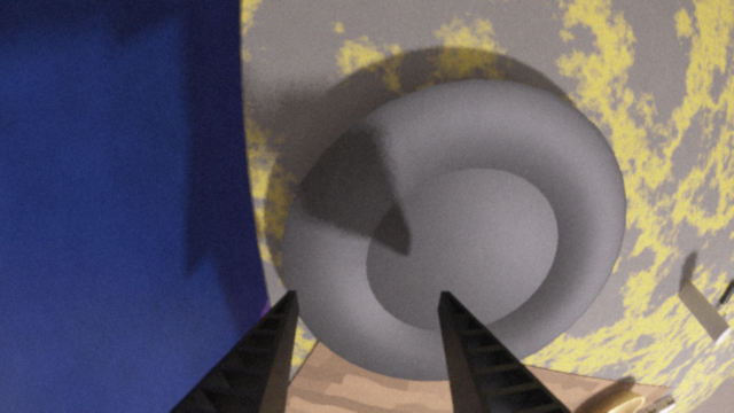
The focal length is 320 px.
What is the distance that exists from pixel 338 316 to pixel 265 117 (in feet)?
0.36

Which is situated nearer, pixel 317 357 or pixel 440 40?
pixel 440 40

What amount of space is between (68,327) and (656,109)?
49.0 centimetres

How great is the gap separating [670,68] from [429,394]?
0.929ft

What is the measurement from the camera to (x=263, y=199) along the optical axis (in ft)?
0.50

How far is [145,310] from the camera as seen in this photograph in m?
0.34

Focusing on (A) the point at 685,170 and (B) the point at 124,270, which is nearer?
(A) the point at 685,170

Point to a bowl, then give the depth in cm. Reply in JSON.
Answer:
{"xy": [618, 400], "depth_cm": 23.0}

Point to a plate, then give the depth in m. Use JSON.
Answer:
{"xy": [454, 221], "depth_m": 0.148}

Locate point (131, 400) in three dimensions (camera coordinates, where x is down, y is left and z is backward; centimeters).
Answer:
(24.4, 29.6, -27.2)

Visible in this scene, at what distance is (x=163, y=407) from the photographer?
337 mm

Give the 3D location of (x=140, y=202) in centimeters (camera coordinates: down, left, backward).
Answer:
(-0.5, 28.5, -33.3)

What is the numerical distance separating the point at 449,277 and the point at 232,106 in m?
0.59

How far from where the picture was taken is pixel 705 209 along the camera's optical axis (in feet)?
0.48

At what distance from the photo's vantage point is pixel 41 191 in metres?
0.18

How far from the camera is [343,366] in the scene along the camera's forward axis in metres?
0.21

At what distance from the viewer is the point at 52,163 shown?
0.19 meters

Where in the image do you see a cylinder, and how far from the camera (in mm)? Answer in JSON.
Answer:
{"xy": [704, 312], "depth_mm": 149}

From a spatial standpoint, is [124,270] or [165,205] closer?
[124,270]

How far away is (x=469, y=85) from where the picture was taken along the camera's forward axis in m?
0.11
